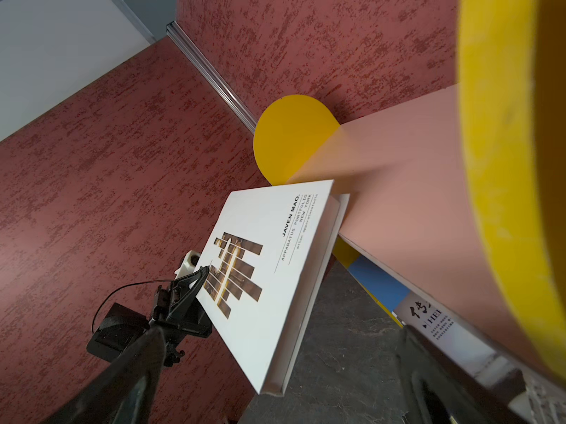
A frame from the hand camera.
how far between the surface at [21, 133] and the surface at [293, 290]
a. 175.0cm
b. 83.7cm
b
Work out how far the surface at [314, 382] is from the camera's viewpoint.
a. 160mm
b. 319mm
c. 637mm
c
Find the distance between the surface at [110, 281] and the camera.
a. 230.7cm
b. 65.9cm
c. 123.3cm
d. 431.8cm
b
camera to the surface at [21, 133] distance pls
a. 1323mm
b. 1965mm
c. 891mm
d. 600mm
d
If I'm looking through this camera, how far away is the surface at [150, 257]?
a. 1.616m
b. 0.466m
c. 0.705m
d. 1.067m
c
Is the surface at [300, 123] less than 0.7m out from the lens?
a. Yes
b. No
a
